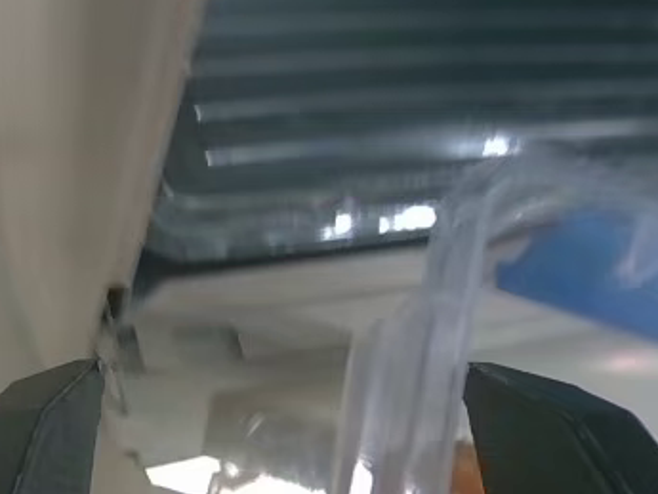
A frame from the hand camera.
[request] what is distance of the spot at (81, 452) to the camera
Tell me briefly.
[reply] About 8.4 cm.
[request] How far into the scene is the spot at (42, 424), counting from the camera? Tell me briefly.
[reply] The depth is 7.3 cm.
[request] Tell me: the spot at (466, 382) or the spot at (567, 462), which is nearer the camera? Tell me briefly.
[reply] The spot at (567, 462), I think.
